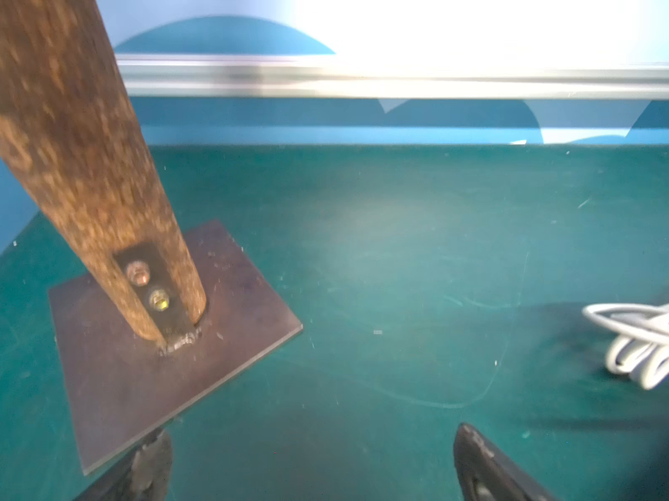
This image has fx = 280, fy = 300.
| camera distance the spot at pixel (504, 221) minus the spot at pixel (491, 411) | 12 centimeters |
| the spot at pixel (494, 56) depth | 35 centimeters |
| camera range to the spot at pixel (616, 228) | 30 centimeters |
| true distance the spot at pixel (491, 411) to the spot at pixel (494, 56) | 36 centimeters |
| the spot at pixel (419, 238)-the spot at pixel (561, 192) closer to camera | the spot at pixel (419, 238) |
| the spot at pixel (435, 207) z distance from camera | 30 centimeters |
